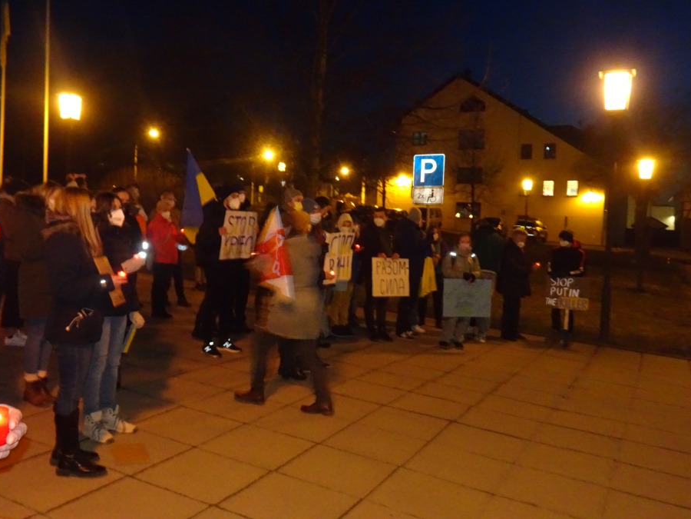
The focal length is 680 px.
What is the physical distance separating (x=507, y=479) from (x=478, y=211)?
51.0 metres

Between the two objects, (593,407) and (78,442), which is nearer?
(78,442)

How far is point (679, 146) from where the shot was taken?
38197mm

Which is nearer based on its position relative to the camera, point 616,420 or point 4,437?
point 4,437

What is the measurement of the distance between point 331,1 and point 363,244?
5082 mm

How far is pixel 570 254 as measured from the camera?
447 inches

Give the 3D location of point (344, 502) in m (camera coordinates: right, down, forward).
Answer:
(-0.01, 1.60, 4.50)

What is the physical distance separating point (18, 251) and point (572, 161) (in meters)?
54.1

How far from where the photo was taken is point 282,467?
4.98 meters

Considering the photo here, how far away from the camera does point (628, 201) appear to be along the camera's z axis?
56394mm

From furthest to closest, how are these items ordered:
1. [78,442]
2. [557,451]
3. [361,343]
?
1. [361,343]
2. [557,451]
3. [78,442]

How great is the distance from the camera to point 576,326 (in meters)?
13.2

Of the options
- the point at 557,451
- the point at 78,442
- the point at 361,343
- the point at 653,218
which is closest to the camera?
the point at 78,442

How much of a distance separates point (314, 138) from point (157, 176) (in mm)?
19658

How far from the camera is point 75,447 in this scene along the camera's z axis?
4.52 meters

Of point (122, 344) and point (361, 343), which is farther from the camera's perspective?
point (361, 343)

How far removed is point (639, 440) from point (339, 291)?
4.57 m

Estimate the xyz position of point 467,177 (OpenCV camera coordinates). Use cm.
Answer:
(874, -584, 4961)

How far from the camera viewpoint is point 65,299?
4.40m

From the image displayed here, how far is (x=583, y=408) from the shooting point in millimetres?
7333

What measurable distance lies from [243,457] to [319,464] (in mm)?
577

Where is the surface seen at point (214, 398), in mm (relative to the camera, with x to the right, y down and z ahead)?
(-1267, 1344, 6539)

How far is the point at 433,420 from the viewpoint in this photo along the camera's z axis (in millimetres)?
6462
